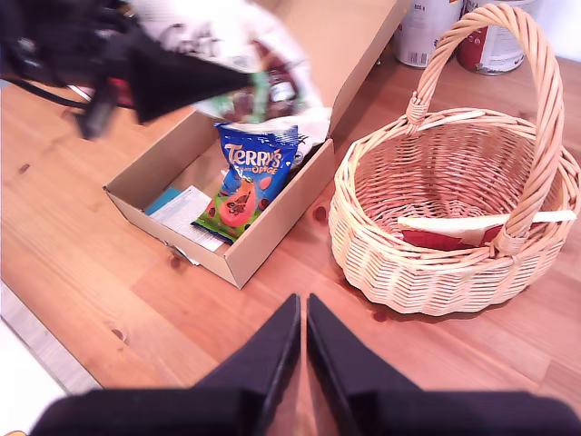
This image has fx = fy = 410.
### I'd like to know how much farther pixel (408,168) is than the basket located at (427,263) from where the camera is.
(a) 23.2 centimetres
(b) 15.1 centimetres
(b)

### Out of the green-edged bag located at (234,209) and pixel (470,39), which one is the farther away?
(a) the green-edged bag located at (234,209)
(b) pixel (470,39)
(b)

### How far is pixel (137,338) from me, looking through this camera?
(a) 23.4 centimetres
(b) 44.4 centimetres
(b)

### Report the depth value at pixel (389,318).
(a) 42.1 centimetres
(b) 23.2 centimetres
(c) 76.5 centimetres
(a)

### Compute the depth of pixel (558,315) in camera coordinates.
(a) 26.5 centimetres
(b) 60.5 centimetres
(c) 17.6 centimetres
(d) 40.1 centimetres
(d)

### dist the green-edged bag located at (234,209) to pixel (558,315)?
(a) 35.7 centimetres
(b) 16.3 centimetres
(a)

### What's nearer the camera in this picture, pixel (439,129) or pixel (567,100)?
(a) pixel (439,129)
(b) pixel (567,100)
(a)

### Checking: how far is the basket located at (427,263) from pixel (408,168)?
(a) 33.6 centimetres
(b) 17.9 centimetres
(b)

